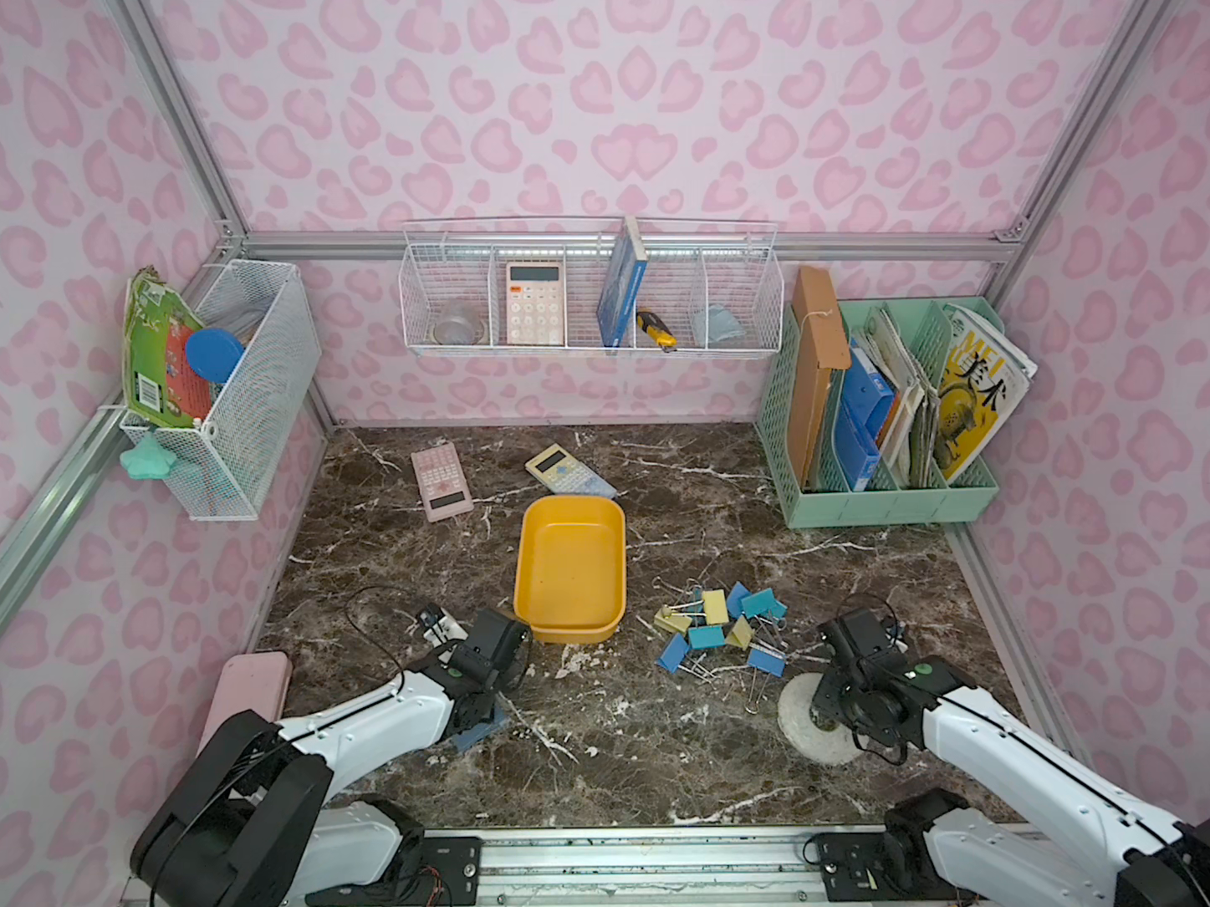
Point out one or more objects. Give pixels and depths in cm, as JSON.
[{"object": "yellow magazine", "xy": [987, 374], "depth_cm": 99.2}, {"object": "white orange calculator", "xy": [534, 308], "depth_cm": 96.3}, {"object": "white mesh side basket", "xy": [271, 308], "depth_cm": 83.7}, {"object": "brown folder", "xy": [819, 346], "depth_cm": 85.5}, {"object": "clear cup in basket", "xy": [450, 331], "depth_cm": 98.0}, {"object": "green desk file organizer", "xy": [873, 412], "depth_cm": 97.5}]
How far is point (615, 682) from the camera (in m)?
0.901
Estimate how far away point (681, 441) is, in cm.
120.5
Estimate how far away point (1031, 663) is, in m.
0.961
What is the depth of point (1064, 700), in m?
0.923
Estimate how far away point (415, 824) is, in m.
0.672
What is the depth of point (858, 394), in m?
1.000
